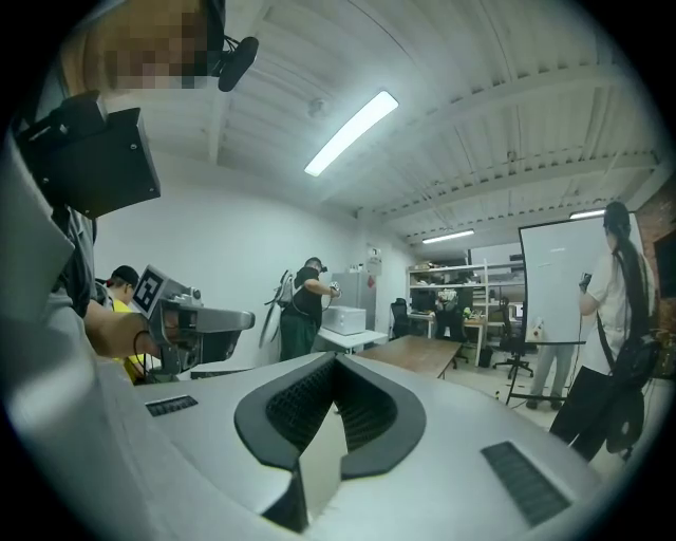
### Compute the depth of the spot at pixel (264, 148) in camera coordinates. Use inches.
~71.3 in

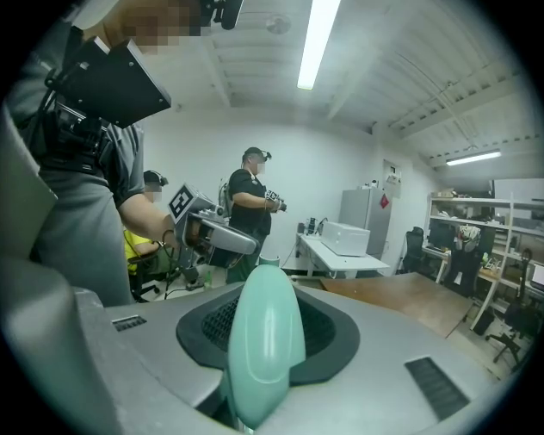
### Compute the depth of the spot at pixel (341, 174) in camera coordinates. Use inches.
~81.3 in

